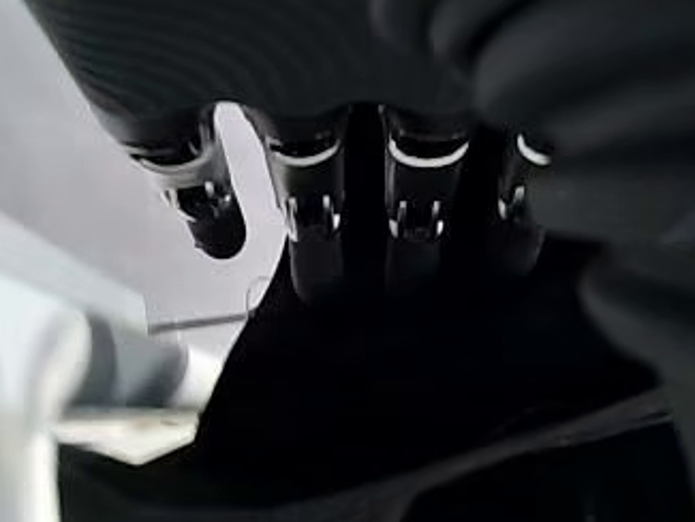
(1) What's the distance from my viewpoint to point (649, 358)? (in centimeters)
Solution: 5.8 centimeters
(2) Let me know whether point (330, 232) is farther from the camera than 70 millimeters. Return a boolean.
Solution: true
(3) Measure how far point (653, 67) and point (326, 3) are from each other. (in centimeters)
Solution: 3.2 centimeters
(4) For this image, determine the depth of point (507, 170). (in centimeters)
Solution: 13.6 centimeters
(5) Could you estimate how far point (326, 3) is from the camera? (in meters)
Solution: 0.067 meters
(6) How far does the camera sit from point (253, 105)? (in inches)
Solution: 3.4 inches
